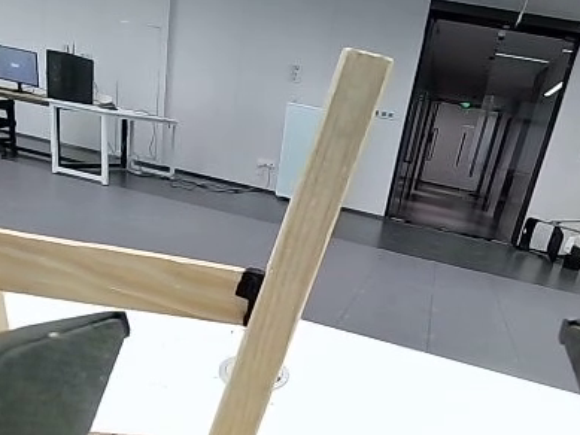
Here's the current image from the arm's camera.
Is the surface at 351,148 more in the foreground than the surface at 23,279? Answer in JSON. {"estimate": true}
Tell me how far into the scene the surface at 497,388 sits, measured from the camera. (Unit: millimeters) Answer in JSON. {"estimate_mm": 399}
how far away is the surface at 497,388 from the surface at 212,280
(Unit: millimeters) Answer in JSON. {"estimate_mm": 335}
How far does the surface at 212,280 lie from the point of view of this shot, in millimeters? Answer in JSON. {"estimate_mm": 201}
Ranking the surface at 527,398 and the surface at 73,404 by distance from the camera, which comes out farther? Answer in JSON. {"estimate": "surface at 527,398"}
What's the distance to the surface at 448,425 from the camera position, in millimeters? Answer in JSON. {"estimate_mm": 326}
